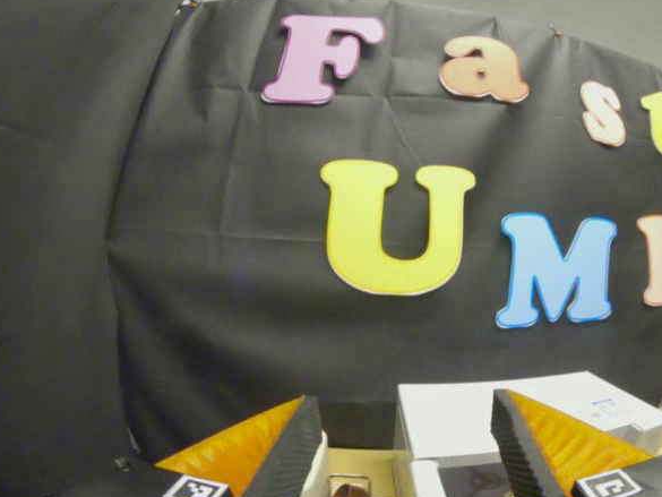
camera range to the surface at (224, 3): 85 centimeters
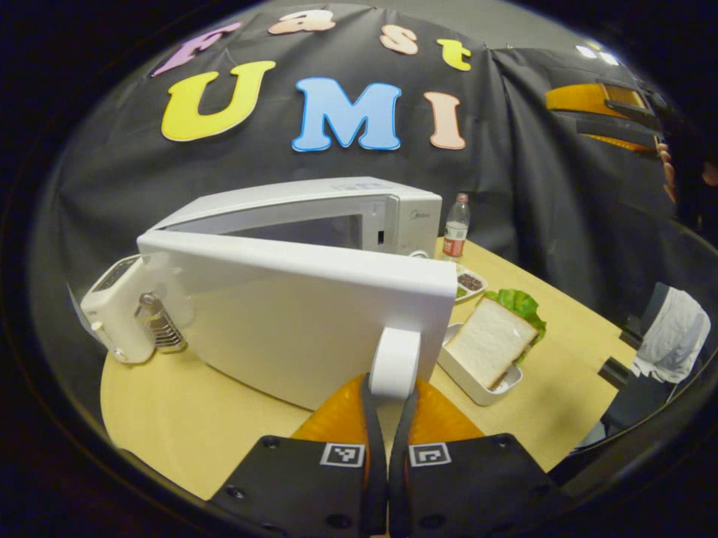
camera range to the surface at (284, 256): 14 centimeters
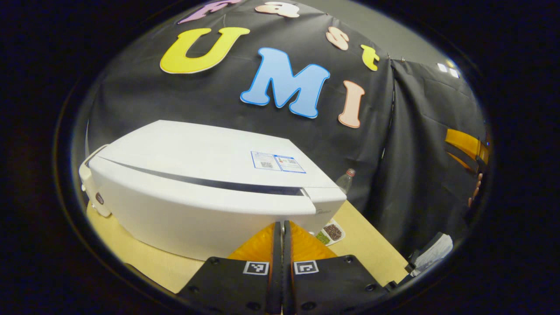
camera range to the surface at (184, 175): 13 centimeters
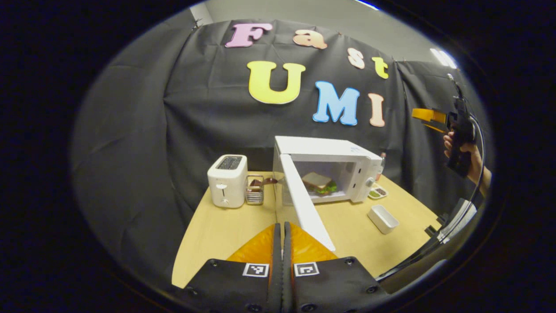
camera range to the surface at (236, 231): 41 centimeters
